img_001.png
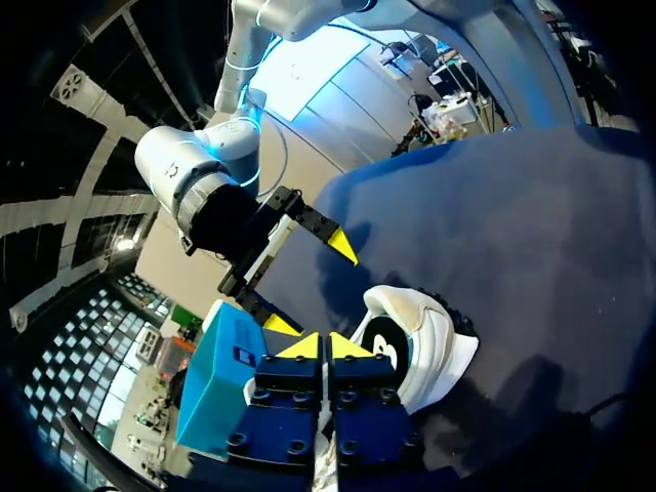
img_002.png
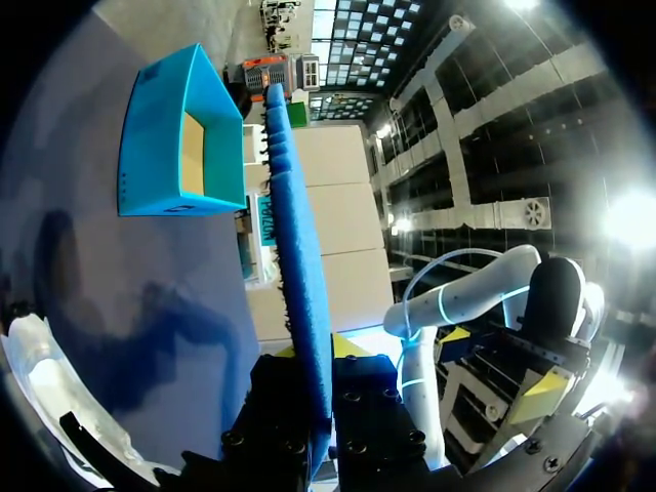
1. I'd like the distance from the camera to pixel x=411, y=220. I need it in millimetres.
Its depth is about 6114 millimetres.
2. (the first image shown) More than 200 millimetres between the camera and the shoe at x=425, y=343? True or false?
false
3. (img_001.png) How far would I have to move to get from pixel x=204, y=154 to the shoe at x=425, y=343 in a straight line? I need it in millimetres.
307 millimetres or so.
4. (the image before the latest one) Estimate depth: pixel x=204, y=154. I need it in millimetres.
About 223 millimetres.
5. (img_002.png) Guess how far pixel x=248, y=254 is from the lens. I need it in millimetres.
I'd say 1830 millimetres.
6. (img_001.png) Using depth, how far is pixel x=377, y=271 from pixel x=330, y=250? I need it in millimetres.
I'd say 215 millimetres.
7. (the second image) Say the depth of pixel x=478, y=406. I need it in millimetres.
I'd say 3443 millimetres.
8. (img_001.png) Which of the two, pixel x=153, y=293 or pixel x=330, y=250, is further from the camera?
Pixel x=153, y=293 lies farther out.
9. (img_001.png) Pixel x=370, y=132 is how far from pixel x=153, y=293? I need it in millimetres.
I'd say 7497 millimetres.
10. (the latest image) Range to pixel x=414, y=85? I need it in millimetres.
Close to 4405 millimetres.
